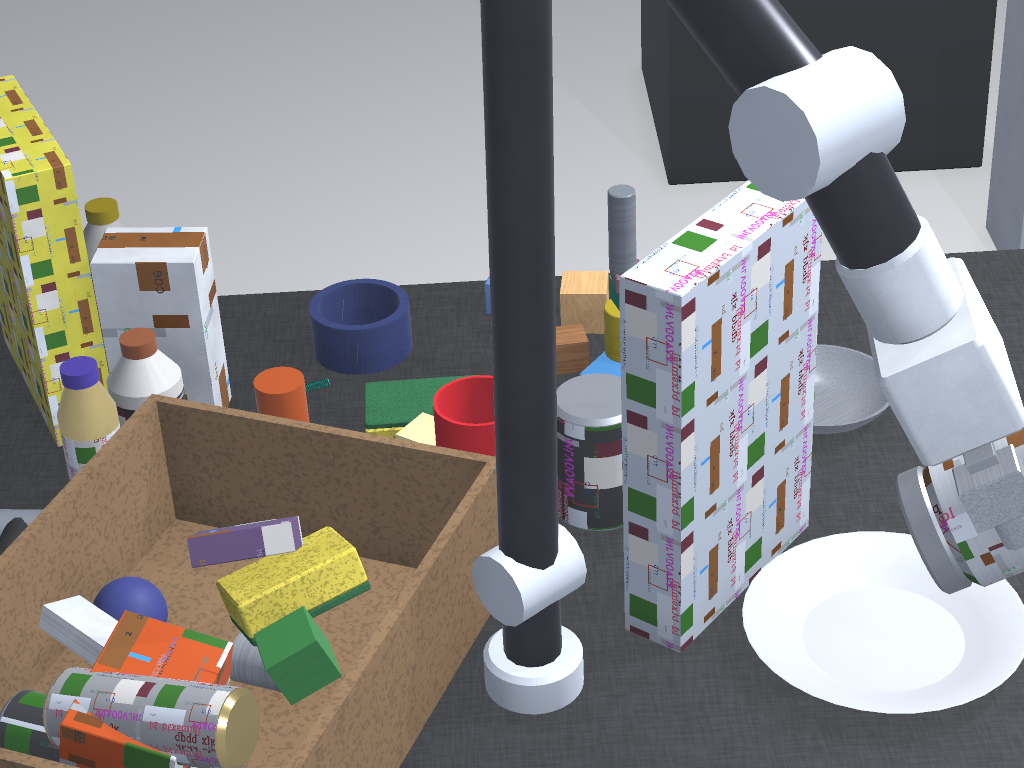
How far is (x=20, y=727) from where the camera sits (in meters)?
1.398

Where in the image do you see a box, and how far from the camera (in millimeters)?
[42, 257], 1677 millimeters

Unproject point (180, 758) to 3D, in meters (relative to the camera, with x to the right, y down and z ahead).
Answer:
(-0.208, 0.236, 1.272)

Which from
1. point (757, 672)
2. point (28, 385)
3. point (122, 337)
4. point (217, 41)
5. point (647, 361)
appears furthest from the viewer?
point (217, 41)

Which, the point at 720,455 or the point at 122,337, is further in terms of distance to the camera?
the point at 122,337

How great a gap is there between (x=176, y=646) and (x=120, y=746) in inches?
3.43

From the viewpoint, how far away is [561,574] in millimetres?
1411

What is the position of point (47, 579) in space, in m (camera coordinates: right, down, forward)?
(-0.343, 0.145, 1.496)

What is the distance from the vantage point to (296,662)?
1409 mm

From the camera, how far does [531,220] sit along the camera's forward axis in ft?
4.085

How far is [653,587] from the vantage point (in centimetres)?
149.1

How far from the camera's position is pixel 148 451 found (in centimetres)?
160.9

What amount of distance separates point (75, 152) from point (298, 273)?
64.6cm

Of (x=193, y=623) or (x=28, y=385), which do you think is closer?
(x=193, y=623)

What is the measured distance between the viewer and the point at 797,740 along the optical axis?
1.424 meters

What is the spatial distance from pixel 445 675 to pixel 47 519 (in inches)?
12.33

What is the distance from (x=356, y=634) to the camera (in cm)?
153.8

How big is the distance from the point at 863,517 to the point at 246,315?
647 mm
